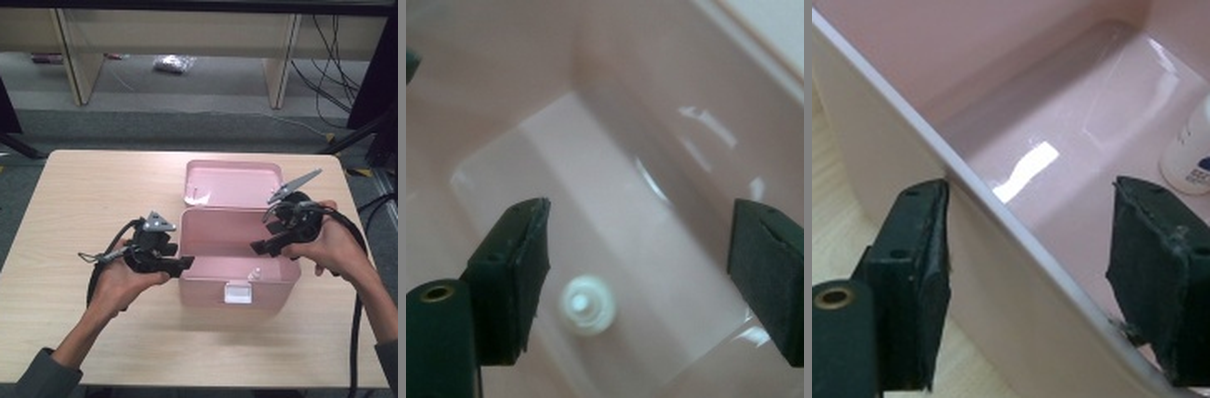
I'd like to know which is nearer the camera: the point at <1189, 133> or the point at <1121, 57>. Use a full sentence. The point at <1189, 133> and the point at <1121, 57> differ in depth, and the closer of them is the point at <1189, 133>.
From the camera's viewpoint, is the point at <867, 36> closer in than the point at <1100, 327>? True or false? False.
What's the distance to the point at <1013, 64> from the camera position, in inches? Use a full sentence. The point at <1013, 64> appears at a camera distance of 10 in.
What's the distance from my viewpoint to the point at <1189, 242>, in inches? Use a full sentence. The range from the camera to the point at <1189, 242> is 3 in.
